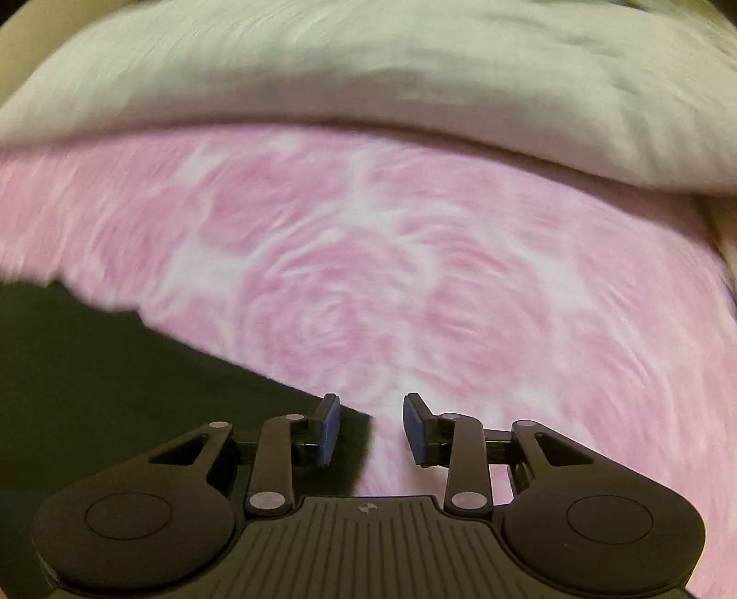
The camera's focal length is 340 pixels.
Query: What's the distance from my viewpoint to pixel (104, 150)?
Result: The camera is 11.8 in from pixel (104, 150).
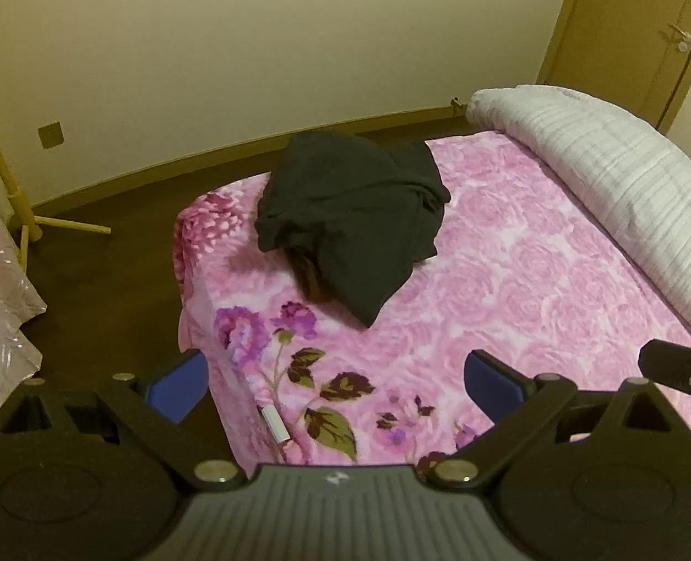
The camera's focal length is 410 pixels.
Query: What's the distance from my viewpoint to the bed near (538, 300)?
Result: The camera is 26.9 in from the bed near (538, 300).
